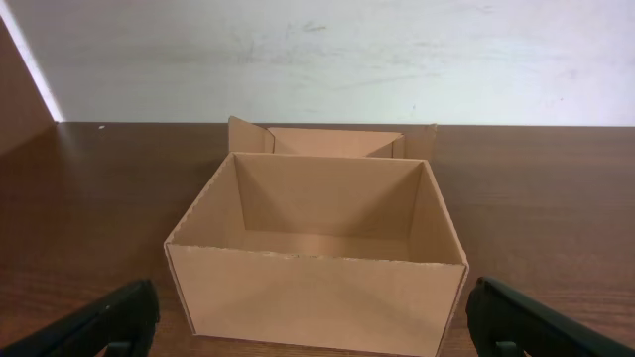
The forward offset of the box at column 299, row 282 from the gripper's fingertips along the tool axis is 9.2 centimetres.
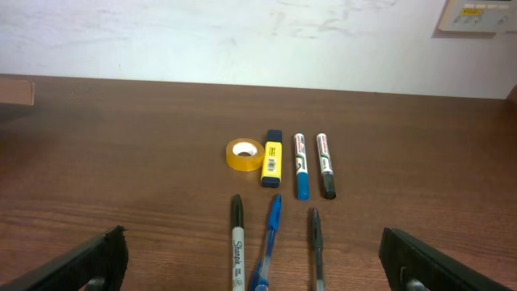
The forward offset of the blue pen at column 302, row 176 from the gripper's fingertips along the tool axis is 22.6 centimetres.
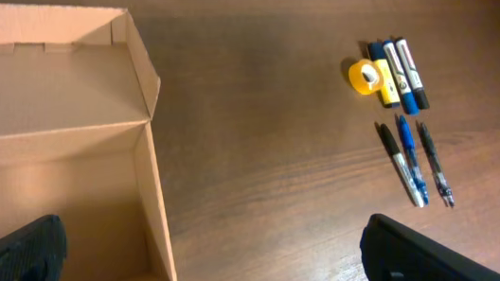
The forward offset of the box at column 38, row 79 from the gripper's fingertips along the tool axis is 19.2 centimetres.
